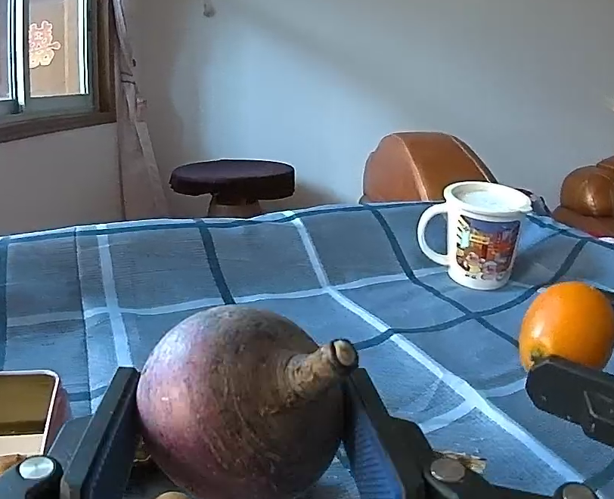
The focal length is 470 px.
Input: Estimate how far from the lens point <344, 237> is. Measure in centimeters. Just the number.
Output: 51.1
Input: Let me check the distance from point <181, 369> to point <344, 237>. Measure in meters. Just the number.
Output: 0.426
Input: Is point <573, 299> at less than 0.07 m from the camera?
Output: no
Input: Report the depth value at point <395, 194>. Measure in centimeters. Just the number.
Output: 163.5
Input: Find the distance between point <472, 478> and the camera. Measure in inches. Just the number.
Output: 3.0
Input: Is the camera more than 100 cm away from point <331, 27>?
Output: yes
